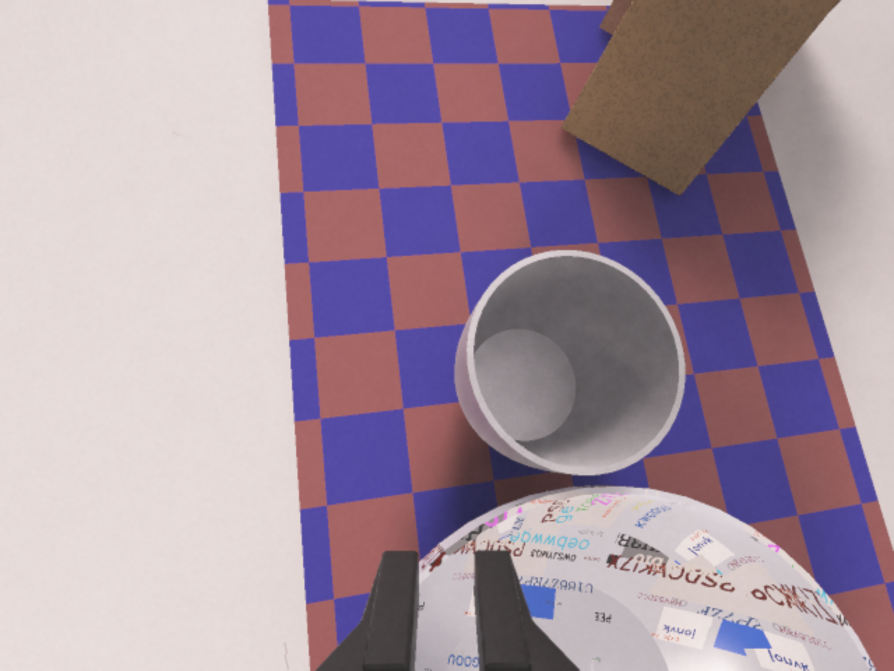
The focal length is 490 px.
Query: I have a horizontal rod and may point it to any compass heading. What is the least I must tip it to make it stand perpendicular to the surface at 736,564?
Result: Roughly 22 deg
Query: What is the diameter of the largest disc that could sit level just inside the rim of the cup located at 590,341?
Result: Roughly 0.069m
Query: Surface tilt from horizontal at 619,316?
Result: Roughly 87 deg
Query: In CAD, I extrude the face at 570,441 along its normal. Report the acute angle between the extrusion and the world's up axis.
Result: Roughly 74 deg
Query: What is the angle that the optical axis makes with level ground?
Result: Roughly 74 deg
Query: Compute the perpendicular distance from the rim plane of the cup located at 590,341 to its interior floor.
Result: Roughly 0.063m
